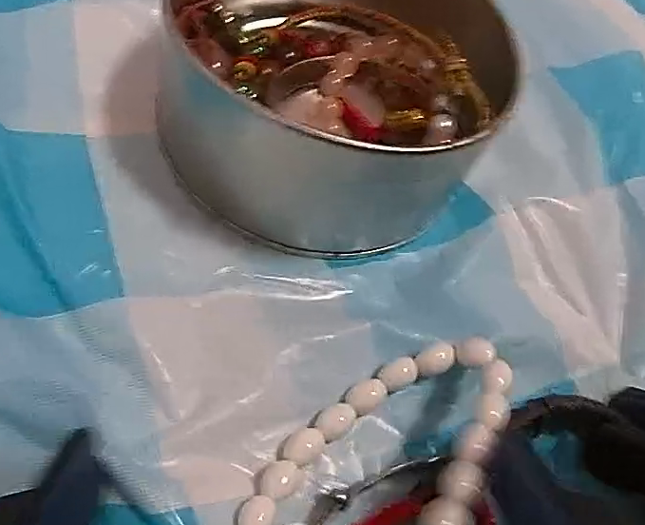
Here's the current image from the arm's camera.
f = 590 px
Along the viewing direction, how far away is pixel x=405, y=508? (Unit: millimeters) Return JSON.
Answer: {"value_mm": 125}
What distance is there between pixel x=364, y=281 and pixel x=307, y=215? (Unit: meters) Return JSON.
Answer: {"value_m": 0.026}
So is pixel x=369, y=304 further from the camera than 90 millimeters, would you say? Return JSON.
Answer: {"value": true}
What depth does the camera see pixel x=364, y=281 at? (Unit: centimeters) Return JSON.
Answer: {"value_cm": 15.8}
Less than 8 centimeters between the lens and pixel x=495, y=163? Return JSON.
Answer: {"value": false}
